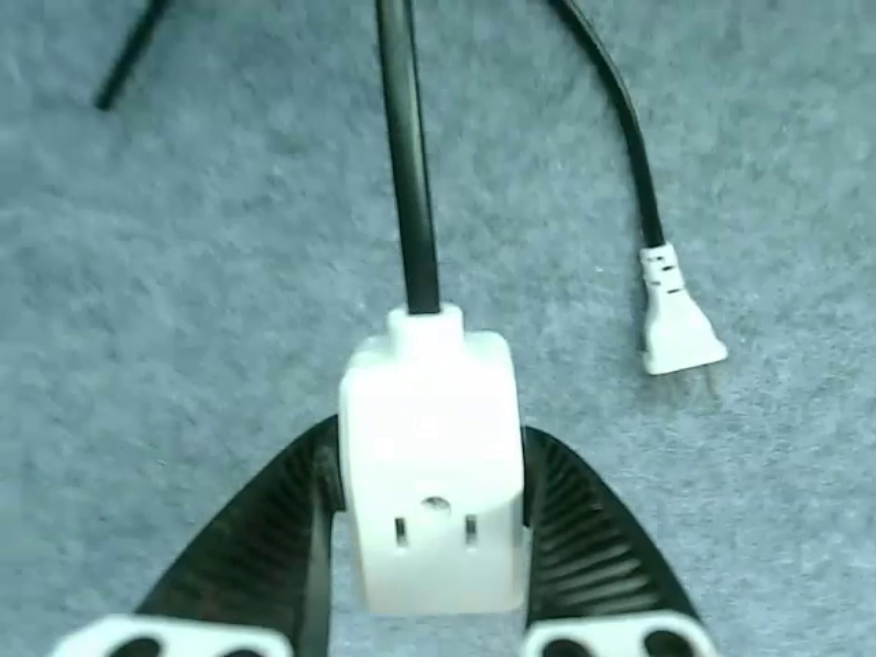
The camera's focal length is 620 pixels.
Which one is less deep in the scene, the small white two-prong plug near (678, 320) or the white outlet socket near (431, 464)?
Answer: the white outlet socket
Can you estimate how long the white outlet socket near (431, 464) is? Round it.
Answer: 6 centimetres
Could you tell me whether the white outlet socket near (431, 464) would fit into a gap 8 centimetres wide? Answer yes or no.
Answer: yes
